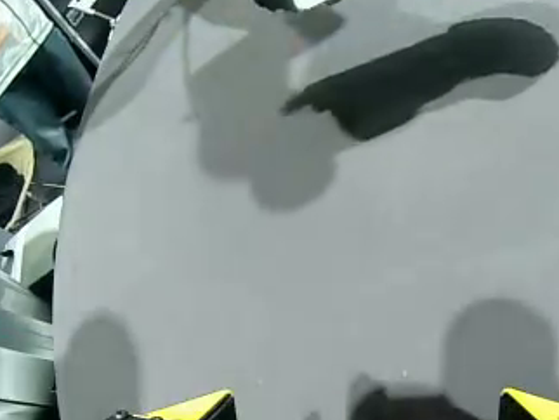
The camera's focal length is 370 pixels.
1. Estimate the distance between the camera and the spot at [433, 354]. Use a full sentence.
The spot at [433, 354] appears at a camera distance of 7.8 inches.
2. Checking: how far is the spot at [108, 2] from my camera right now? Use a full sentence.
From the lens, the spot at [108, 2] is about 64.4 inches away.
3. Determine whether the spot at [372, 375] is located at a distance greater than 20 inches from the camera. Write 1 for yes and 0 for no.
0
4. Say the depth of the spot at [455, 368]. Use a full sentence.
Along the camera's viewing axis, the spot at [455, 368] is 7.4 inches out.
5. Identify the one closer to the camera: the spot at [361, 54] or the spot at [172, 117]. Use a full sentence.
In the comparison between the spot at [361, 54] and the spot at [172, 117], the closer to the camera is the spot at [361, 54].
